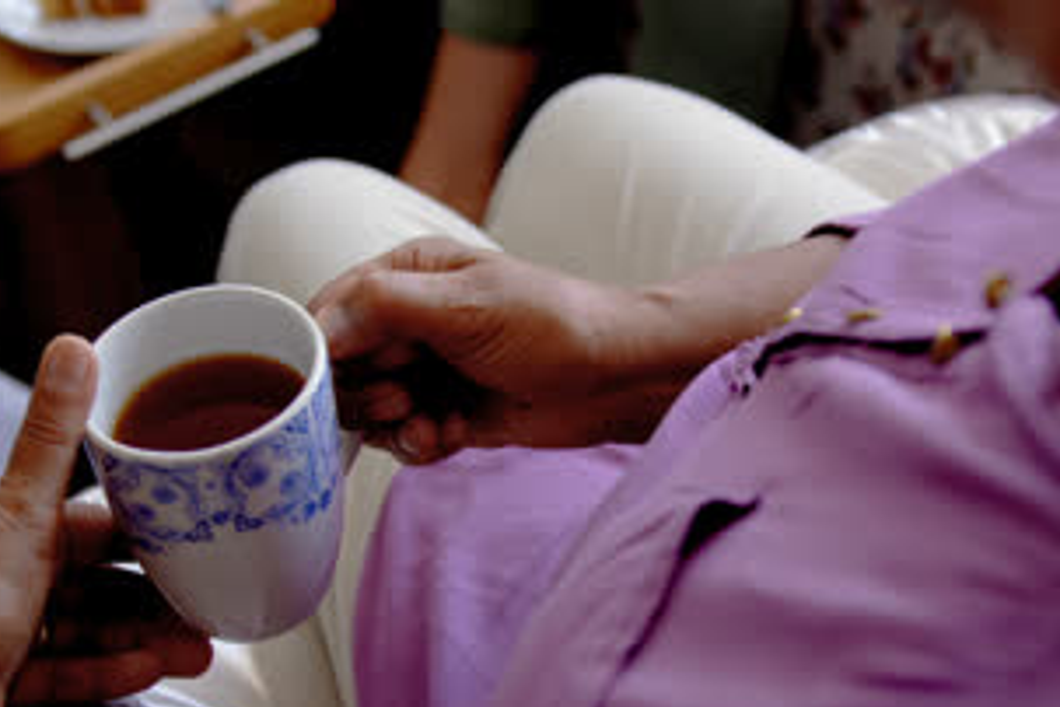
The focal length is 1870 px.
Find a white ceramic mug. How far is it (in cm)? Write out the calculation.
Location: (236, 488)
Opposite edges: (194, 288), (257, 638)
Apparent size = sqrt((257 - 194)^2 + (638 - 288)^2) = 356 px
Actual size: about 11.3 cm
Distance from the camera = focal length * actual size / apparent size = 1870 * 11.3 / 356 = 59.4 cm
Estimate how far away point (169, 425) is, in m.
0.605
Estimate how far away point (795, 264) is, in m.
0.729
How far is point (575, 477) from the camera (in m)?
0.753
